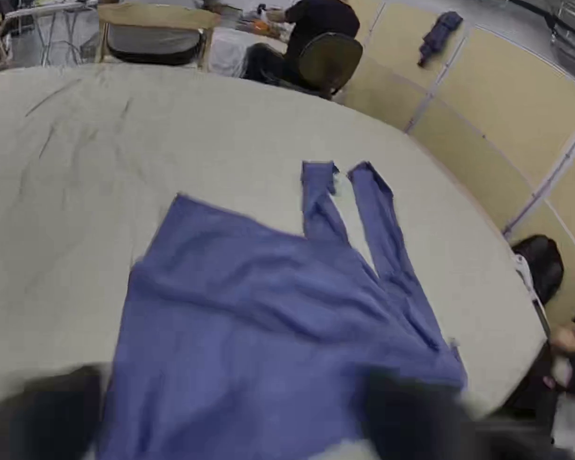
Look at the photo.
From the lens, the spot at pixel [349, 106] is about 233.4cm away.
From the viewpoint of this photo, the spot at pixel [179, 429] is 17.7cm away.
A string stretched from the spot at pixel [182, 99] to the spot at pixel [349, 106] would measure 209.6cm.
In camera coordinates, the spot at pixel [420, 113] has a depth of 168.0cm.
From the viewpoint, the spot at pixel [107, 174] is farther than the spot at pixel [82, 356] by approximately 16.0cm.
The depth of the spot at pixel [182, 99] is 60.6cm.
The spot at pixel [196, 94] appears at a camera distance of 65.8cm.
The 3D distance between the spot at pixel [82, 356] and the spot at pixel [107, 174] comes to 27.7cm.
